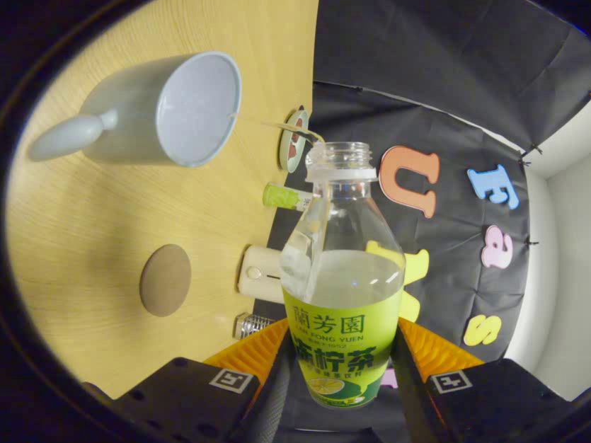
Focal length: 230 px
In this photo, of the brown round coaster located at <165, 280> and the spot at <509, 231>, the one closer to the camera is the brown round coaster located at <165, 280>.
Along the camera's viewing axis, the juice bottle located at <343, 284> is 8.6 centimeters out.
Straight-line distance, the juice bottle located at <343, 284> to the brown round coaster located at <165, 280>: 24.6 centimeters.
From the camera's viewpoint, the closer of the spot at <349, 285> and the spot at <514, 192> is the spot at <349, 285>.
